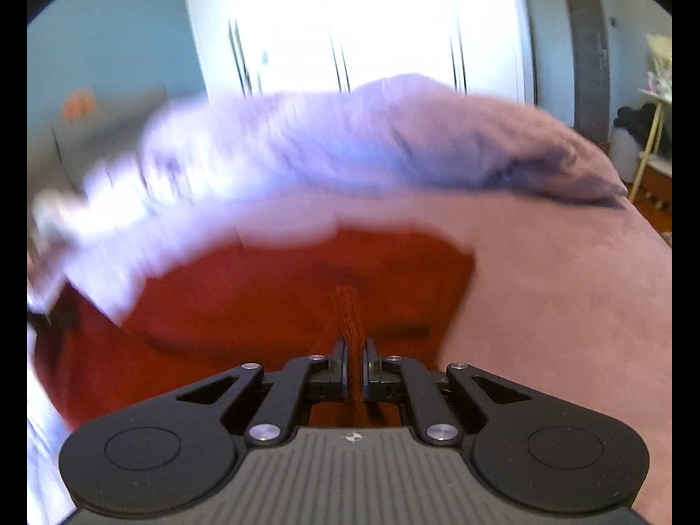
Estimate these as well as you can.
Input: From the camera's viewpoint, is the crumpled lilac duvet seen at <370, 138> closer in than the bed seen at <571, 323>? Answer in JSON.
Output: {"estimate": false}
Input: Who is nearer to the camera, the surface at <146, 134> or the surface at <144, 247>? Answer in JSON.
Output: {"estimate": "surface at <144, 247>"}
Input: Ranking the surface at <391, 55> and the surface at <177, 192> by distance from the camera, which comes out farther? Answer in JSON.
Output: {"estimate": "surface at <391, 55>"}
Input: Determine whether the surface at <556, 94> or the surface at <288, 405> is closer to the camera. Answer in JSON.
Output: {"estimate": "surface at <288, 405>"}
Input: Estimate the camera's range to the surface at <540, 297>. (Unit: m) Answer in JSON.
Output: {"estimate_m": 0.26}
